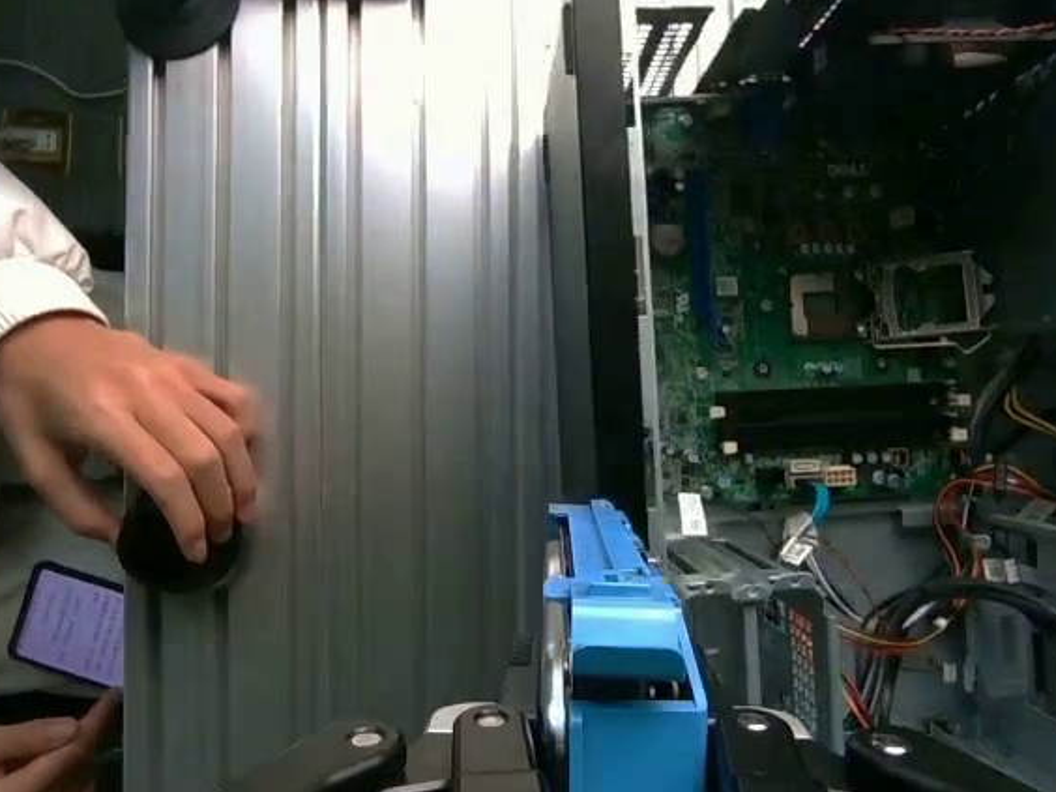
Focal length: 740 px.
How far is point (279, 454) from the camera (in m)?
0.447
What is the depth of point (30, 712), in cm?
61.0
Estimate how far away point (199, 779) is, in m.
0.437
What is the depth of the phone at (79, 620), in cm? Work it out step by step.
Actual size ≈ 7.8 cm
Endpoints: (62, 674), (94, 576)
Size in the image = sqrt((94 - 62)^2 + (674 - 576)^2) = 103 px
Depth = focal length * actual size / size in the image = 740 * 7.8 / 103 = 56.0 cm
